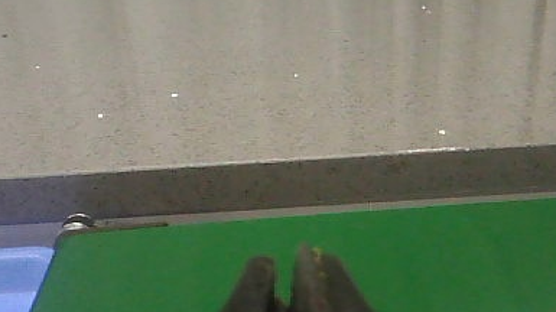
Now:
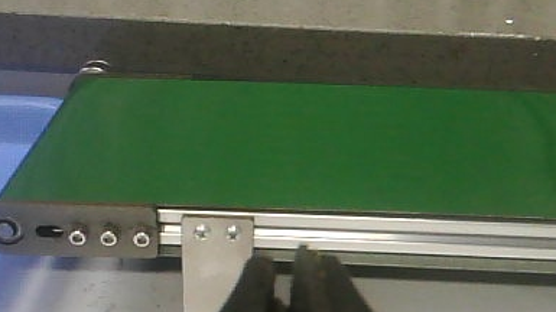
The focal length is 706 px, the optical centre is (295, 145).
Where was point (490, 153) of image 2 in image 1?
[430, 278]
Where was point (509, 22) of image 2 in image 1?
[442, 133]
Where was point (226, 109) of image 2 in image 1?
[196, 256]
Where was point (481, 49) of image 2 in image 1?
[420, 164]
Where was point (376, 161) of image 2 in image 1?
hidden
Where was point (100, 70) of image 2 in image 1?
[80, 224]
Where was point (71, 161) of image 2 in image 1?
out of view
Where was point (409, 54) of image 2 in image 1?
[357, 174]
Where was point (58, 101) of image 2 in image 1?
[46, 253]
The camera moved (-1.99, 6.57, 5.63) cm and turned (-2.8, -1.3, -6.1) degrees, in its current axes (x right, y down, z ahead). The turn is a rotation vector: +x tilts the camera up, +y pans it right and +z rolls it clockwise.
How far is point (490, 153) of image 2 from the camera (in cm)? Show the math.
In image 1: (430, 278)
Lens distortion: small
Without the rotation = (430, 278) rotated by (2.8, 1.3, 6.1) degrees = (432, 257)
Disparity in y = 257 - 153 = 104 px
Pixels from centre = 257 - 145 = 112 px
Depth = (focal length * move down - pixels from centre * move ahead) / disparity = (706 * 6.57 - 112 * 5.63) / 104 = (4638.42 - 630.56) / 104 = 4007.86 / 104 = 38.5 cm
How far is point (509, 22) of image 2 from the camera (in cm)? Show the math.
In image 1: (442, 133)
Lens distortion: small
Without the rotation = (442, 133) rotated by (2.8, 1.3, 6.1) degrees = (461, 115)
Disparity in y = 115 - 22 = 93 px
Pixels from centre = 115 - 145 = -30 px
Depth = (focal length * move down - pixels from centre * move ahead) / disparity = (706 * 6.57 - (-30) * 5.63) / 93 = (4638.42 - (-168.9)) / 93 = 4807.32 / 93 = 51.7 cm
